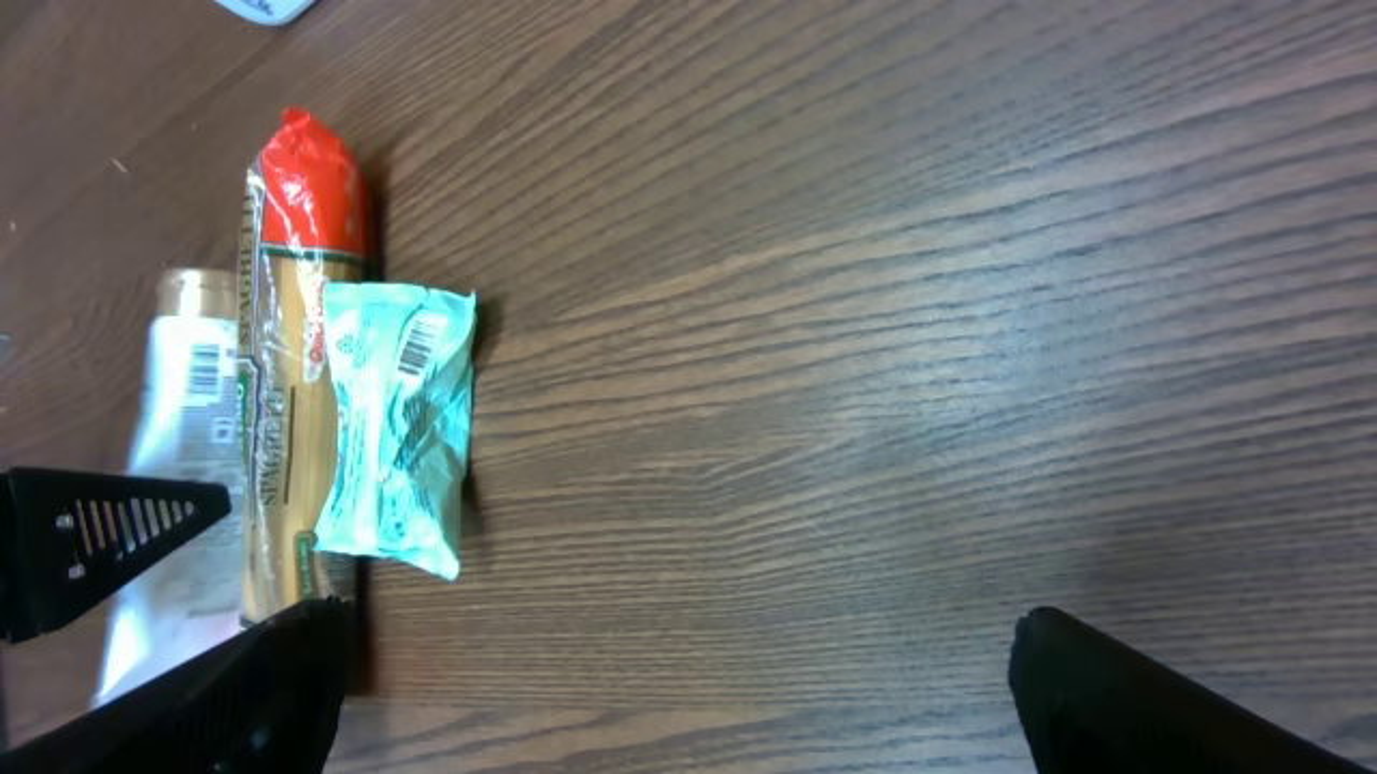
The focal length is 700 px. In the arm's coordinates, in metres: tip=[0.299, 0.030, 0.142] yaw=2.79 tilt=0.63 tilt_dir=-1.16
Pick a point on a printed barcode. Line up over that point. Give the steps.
Printed barcode: at (414, 364)
Spot straight below the gripper: (891, 496)
Offset right in the image ≈ -0.192 m
Offset up in the image ≈ 0.045 m
Image right, in the arm's axes = (cos(yaw), sin(yaw)) = (cos(2.79), sin(2.79)) = (-0.939, 0.344)
Image up, in the arm's axes = (-sin(yaw), cos(yaw)) = (-0.344, -0.939)
Move = offset right × image right + offset up × image up = -0.192 × (-0.939, 0.344) + 0.045 × (-0.344, -0.939) = (0.165, -0.108) m
Target = tip + move = (0.299, 0.030) + (0.165, -0.108) = (0.464, -0.078) m
Distance to move = √(0.165² + (-0.108)²) = 0.197 m
Lined up to begin with (within 0.02 m)? 0.197 ≥ 0.02, so no
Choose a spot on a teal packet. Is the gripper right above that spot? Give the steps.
Teal packet: at (399, 325)
Spot straight below the gripper: (891, 496)
Offset right in the image ≈ -0.203 m
Offset up in the image ≈ 0.062 m
Image right, in the arm's axes = (cos(yaw), sin(yaw)) = (cos(2.79), sin(2.79)) = (-0.939, 0.344)
Image up, in the arm's axes = (-sin(yaw), cos(yaw)) = (-0.344, -0.939)
Move = offset right × image right + offset up × image up = -0.203 × (-0.939, 0.344) + 0.062 × (-0.344, -0.939) = (0.169, -0.128) m
Target = tip + move = (0.299, 0.030) + (0.169, -0.128) = (0.468, -0.098) m
Distance to move = √(0.169² + (-0.128)²) = 0.212 m
Lined up (within 0.02 m)? 0.212 ≥ 0.02, so no
